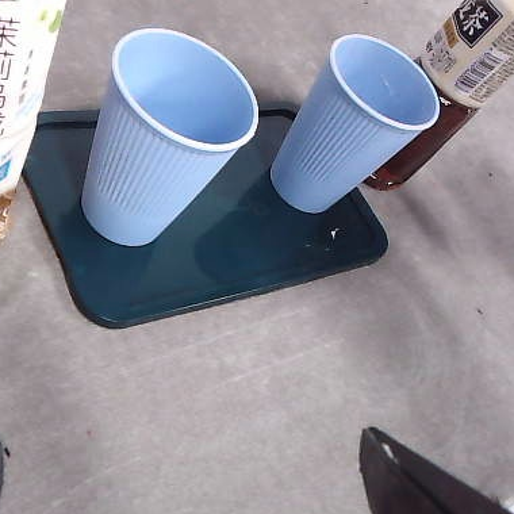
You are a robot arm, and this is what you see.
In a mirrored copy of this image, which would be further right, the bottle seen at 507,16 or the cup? the cup
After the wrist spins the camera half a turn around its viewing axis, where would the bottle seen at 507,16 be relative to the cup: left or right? left
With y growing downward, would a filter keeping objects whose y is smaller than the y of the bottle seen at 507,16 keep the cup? no
